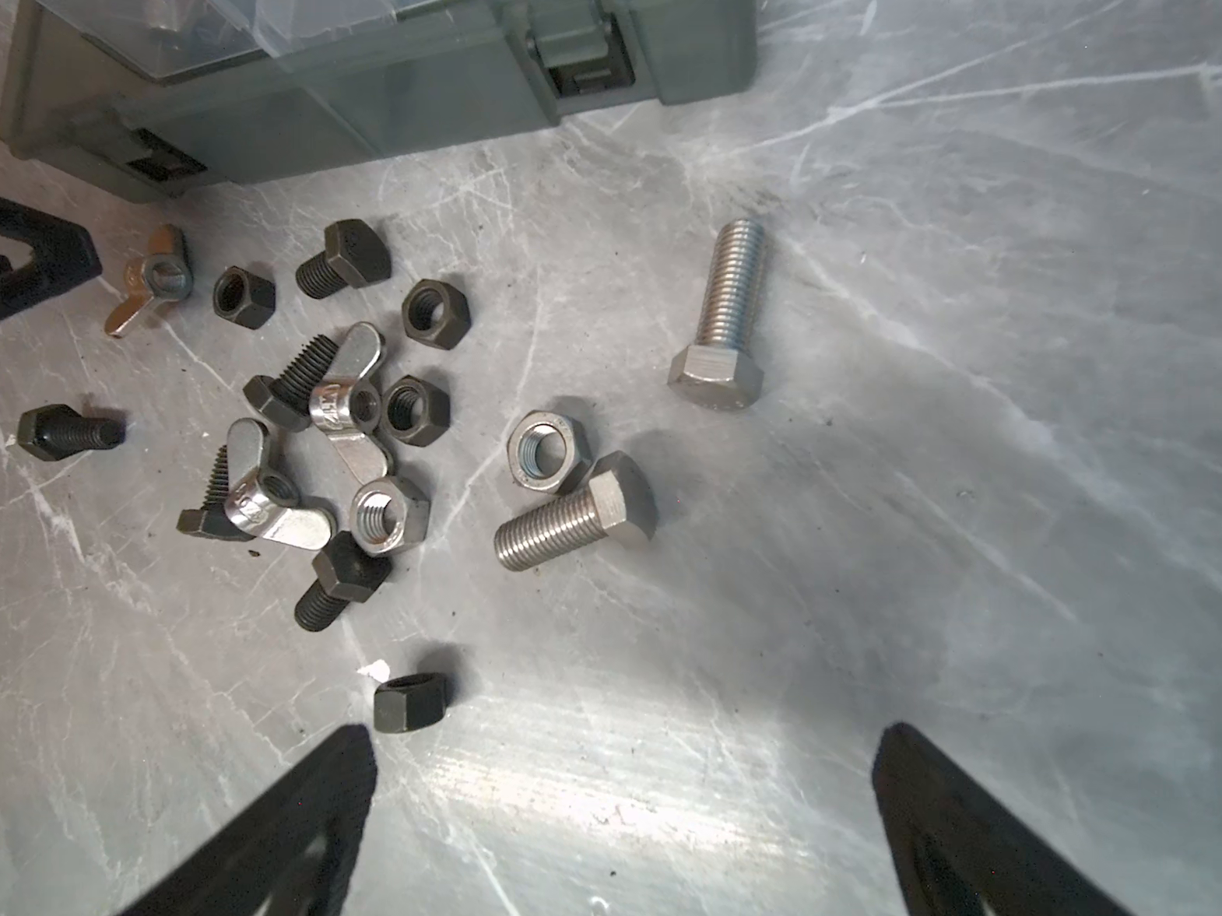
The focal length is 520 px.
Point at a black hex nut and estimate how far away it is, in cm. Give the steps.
Pixel: (243, 293)
Opposite edges: (214, 286), (274, 310)
Apparent size = sqrt((274 - 214)**2 + (310 - 286)**2) = 65 px
Real size ~ 2.8 cm
Depth = focal length * real size / apparent size = 520 * 2.8 / 65 = 22.4 cm
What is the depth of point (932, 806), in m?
0.077
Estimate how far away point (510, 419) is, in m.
0.184
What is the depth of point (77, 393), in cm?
25.5
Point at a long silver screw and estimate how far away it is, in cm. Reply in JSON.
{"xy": [714, 371], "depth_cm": 14.0}
